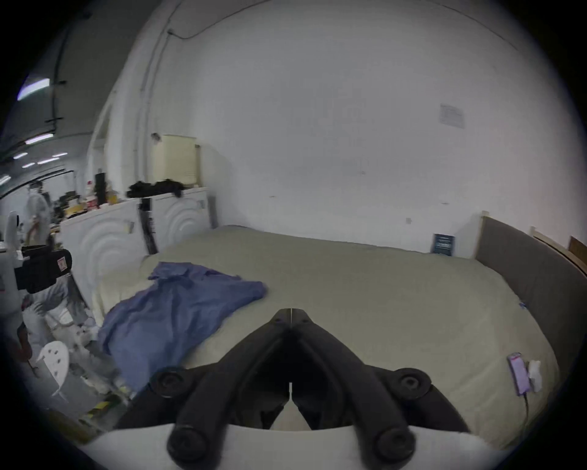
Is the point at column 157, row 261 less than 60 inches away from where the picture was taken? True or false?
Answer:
True.
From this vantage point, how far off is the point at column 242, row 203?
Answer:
I'd say 56 inches.
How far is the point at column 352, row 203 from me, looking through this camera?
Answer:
The camera is 43 inches from the point at column 352, row 203.
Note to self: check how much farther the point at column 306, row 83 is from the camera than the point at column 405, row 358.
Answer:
25 inches more distance.
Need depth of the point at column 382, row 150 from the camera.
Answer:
Around 37 inches.
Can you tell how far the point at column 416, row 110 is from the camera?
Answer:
The point at column 416, row 110 sits about 30 inches away.
